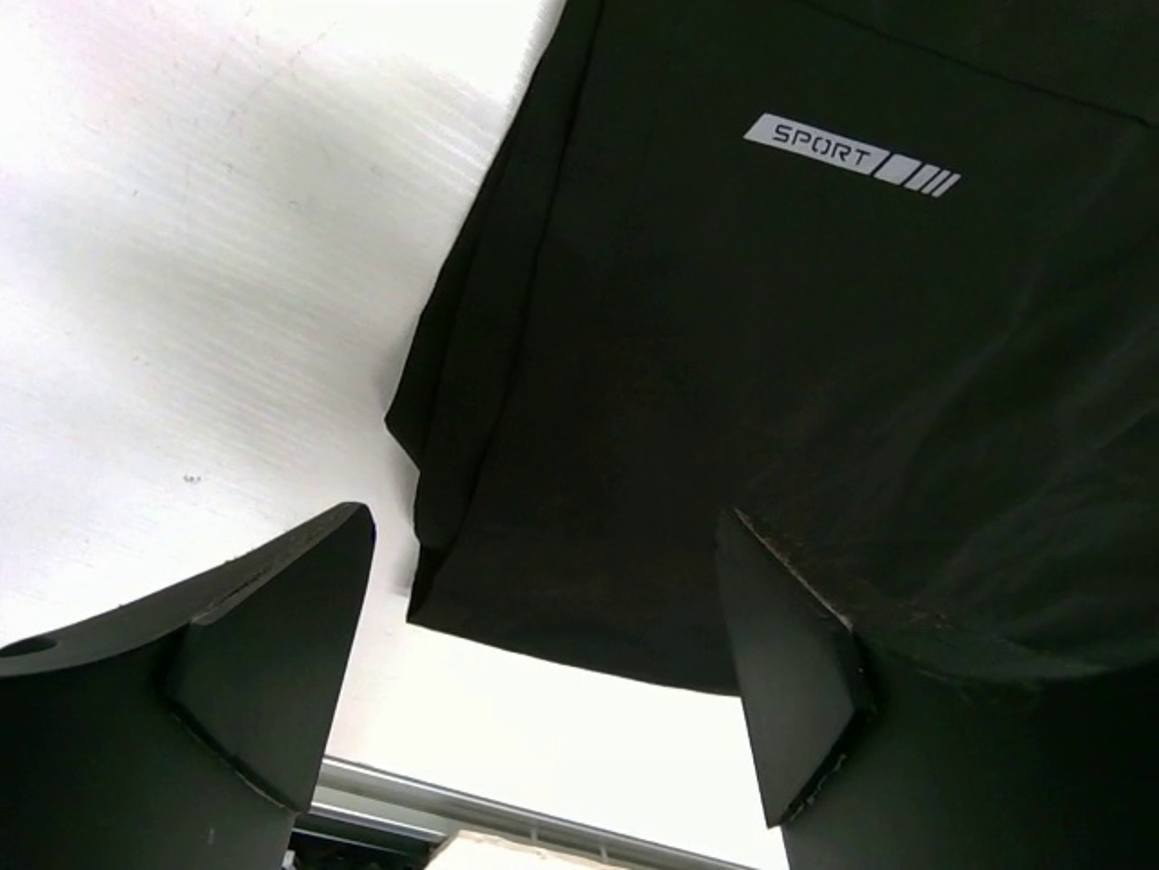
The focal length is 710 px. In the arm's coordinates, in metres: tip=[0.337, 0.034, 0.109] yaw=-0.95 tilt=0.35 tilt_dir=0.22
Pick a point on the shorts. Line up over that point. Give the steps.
Shorts: pixel (815, 363)
Going straight down, the gripper lands at: (509, 333)
Gap right in the picture: about 0.107 m
Gap up in the picture: about -0.017 m
Picture right, in the arm's axes = (cos(yaw), sin(yaw)) = (cos(-0.95), sin(-0.95)) = (0.582, -0.813)
Picture up, in the arm's axes = (-sin(yaw), cos(yaw)) = (0.813, 0.582)
Move = gap right * picture right + gap up * picture up = 0.107 * (0.582, -0.813) + (-0.017) * (0.813, 0.582) = (0.048, -0.097) m
Target = tip + move = (0.337, 0.034) + (0.048, -0.097) = (0.385, -0.063) m
Distance to move = sqrt(0.048^2 + (-0.097)^2) = 0.108 m
Already lined up (within 0.02 m)? 0.108 >= 0.02, so no
